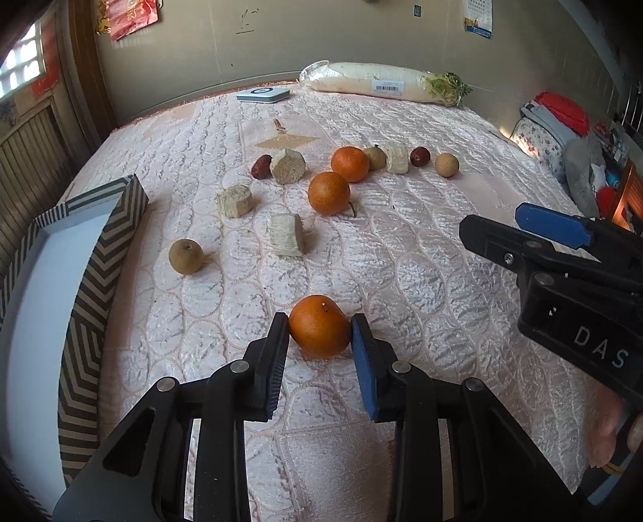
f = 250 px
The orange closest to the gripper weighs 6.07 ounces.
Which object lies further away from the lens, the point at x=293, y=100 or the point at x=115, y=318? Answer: point at x=293, y=100
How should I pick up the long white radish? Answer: Grip it gently around the middle and keep it level so it doesn't slip or snap.
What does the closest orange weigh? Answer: 6.07 ounces
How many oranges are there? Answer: There are three oranges.
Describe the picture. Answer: A black gripper faces a quilted, plastic-covered surface scattered with oranges, other small round fruits and pale cut chunks, with a bagged white radish at the back and a zigzag-edged tray on the left.
